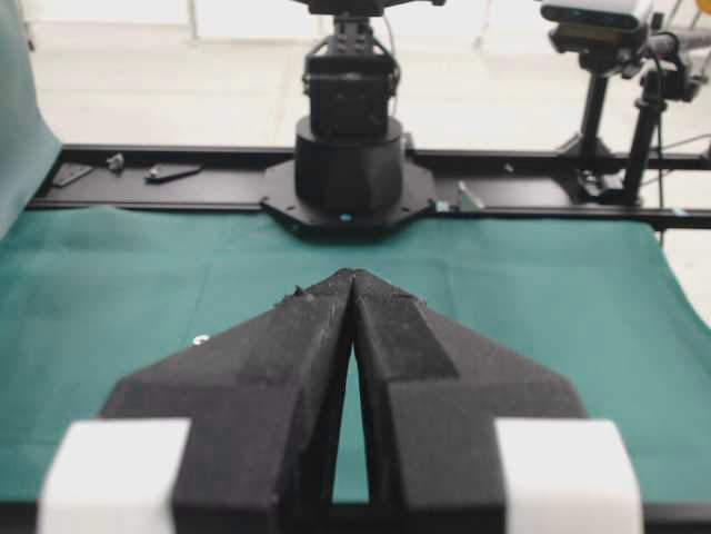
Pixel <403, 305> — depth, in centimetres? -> 9.4 cm.
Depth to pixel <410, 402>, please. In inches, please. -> 2.3 in.
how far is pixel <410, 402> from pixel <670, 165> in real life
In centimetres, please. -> 93.7 cm.
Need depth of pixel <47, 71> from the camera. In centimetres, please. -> 293.2 cm.
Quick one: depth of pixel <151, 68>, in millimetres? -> 3046 mm.
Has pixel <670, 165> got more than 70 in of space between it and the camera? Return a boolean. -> False
